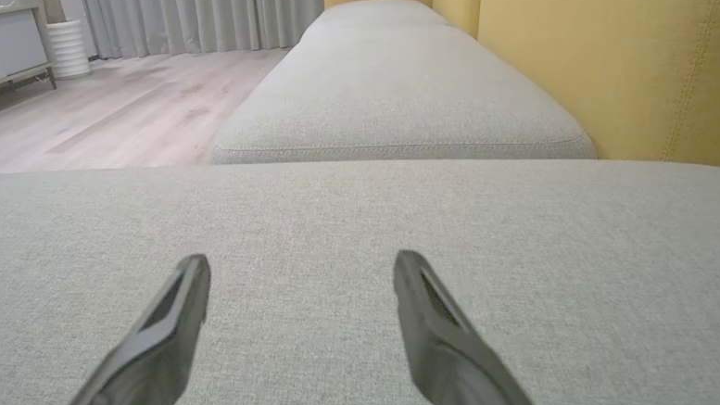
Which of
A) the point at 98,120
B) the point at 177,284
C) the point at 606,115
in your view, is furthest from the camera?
the point at 98,120

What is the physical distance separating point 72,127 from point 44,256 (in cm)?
203.0

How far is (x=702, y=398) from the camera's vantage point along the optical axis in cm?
21.2

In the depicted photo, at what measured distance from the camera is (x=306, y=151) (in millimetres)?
634

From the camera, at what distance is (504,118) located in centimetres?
67.2

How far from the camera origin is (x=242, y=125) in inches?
27.10

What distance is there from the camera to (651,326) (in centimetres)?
24.9

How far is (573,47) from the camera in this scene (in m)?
0.796

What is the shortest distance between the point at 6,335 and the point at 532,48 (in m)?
1.021

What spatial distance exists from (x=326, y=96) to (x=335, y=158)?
150 millimetres

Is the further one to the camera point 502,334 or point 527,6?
point 527,6

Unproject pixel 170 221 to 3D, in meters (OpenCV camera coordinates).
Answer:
(-0.146, 0.015, 0.337)

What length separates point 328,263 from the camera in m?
0.287

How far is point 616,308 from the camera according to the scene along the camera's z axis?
0.261 metres

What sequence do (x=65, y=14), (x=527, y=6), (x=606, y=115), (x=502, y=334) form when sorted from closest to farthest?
1. (x=502, y=334)
2. (x=606, y=115)
3. (x=527, y=6)
4. (x=65, y=14)

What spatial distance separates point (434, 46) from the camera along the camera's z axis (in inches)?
43.47

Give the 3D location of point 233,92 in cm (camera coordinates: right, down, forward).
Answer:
(-68.0, -59.6, 242.4)

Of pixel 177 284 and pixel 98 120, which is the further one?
pixel 98 120

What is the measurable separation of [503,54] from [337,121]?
719 mm

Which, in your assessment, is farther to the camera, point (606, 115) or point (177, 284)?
point (606, 115)

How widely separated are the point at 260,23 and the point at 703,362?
152.16 inches

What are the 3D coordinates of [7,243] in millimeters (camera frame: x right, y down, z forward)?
(-270, 30, 314)

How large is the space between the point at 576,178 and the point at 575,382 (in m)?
0.245
